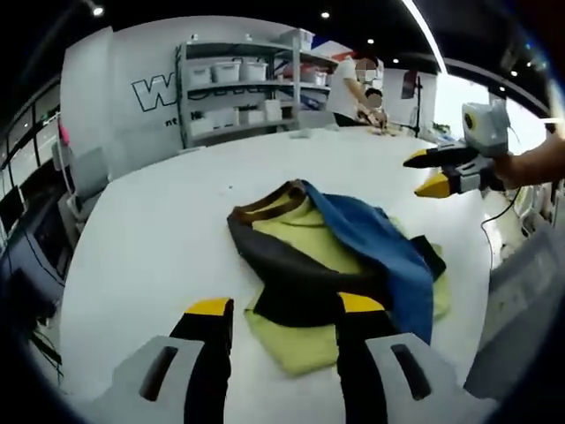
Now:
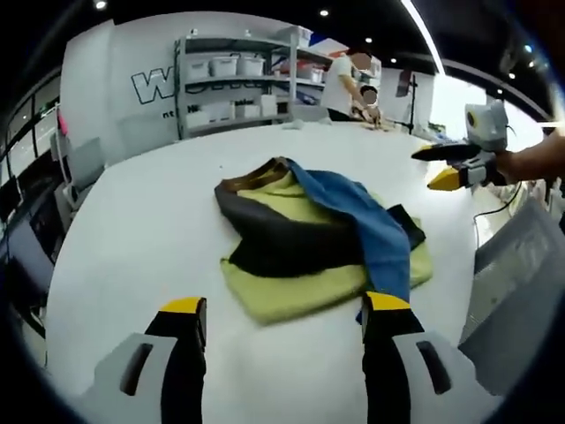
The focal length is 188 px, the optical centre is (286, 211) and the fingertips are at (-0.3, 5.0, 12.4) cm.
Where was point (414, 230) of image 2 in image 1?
[436, 262]
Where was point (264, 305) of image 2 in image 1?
[293, 356]
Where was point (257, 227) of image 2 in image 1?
[278, 271]
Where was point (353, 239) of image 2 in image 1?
[380, 280]
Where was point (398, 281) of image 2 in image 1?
[423, 322]
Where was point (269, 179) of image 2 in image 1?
[286, 207]
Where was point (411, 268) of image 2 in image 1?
[434, 306]
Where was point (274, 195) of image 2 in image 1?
[292, 226]
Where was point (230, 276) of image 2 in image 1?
[256, 327]
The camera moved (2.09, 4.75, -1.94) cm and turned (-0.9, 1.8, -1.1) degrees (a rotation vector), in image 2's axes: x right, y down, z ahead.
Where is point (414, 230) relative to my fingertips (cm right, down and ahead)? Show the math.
In image 1: (436, 262)
Lens distortion: too large to triangulate
Depth ≈ 24.1 cm
Right of the camera ≈ 19.9 cm
Down from the camera ≈ 2.9 cm
From the fingertips = (right, down, depth) − fingertips = (19.9, 2.9, 24.1) − (-0.3, 5.0, 12.4) = (20.2, -2.1, 11.7) cm
If I closed now, would that point be between the fingertips? no
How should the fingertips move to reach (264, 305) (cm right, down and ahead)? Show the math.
In image 1: (293, 356)
Lens distortion: too large to triangulate
Depth ≈ 15.9 cm
Right of the camera ≈ -2.0 cm
Down from the camera ≈ 8.7 cm
From the fingertips = (right, down, depth) − fingertips = (-2.0, 8.7, 15.9) − (-0.3, 5.0, 12.4) = (-1.7, 3.7, 3.5) cm
If I closed now, would that point be between the fingertips? no
